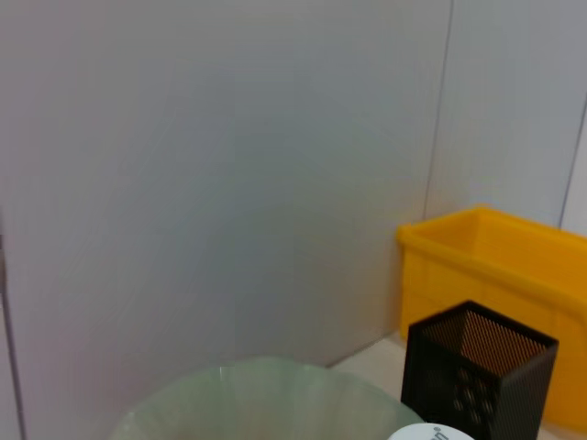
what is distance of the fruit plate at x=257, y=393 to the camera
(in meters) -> 0.399 meters
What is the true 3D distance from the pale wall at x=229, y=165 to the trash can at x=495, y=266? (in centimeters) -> 24.5 centimeters
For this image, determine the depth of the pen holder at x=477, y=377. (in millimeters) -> 351 millimeters
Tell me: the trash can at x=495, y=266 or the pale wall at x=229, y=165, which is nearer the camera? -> the pale wall
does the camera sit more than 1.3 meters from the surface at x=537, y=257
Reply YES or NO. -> NO
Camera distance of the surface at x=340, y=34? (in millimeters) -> 430 millimeters
